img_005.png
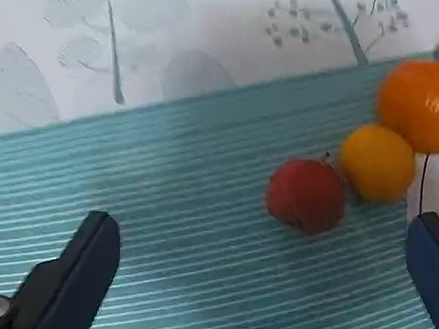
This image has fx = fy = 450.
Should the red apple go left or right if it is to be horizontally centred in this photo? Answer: Left
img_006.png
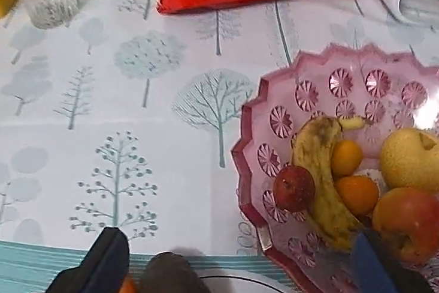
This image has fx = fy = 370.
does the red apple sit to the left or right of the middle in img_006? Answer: Right
